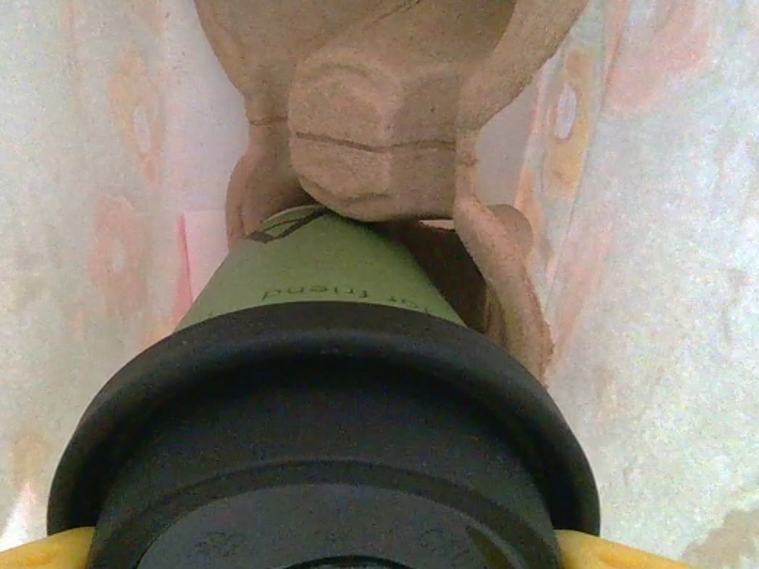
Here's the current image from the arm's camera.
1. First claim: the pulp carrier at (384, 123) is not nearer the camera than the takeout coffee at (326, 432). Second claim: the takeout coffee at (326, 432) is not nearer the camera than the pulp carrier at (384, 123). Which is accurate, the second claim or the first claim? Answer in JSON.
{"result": "the first claim"}
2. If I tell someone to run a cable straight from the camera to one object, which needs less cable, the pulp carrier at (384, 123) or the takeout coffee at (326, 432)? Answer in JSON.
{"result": "the takeout coffee"}
